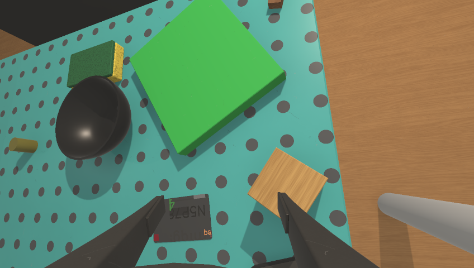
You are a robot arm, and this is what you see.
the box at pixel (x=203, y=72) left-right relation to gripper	left
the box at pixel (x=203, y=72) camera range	290 mm
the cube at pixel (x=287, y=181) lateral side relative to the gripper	right
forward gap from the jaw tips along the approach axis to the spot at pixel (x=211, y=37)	191 mm
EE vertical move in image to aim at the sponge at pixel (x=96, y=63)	up
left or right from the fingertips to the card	left
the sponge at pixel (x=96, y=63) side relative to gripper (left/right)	left
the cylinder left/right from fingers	376 mm to the left
